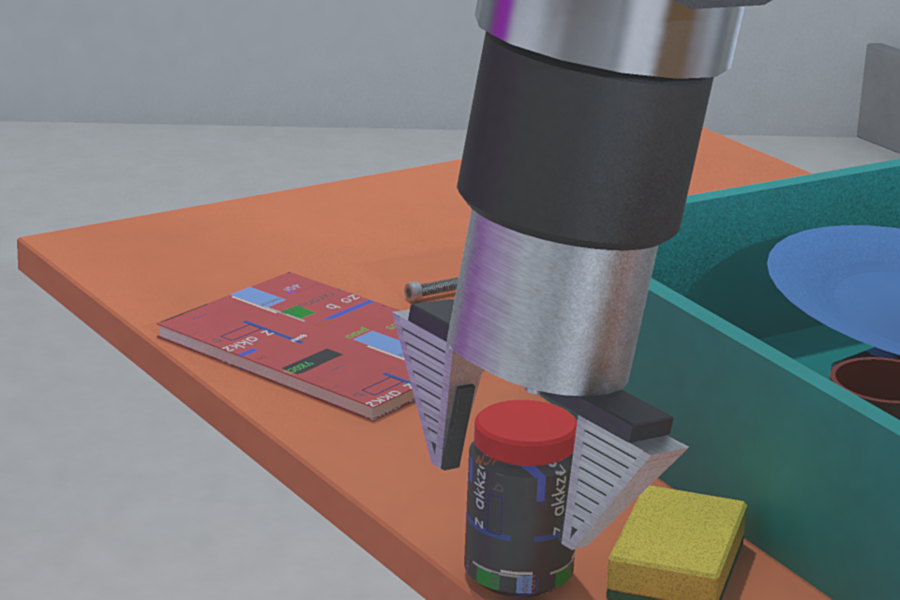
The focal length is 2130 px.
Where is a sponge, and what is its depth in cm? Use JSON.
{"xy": [676, 547], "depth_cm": 121.3}
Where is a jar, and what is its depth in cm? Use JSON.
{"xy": [518, 498], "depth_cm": 118.0}
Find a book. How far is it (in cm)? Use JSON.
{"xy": [304, 342], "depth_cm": 150.7}
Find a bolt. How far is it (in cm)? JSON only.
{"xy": [428, 289], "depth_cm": 161.2}
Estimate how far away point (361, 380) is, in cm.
145.1
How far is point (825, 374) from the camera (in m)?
1.507
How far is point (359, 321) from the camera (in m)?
1.547
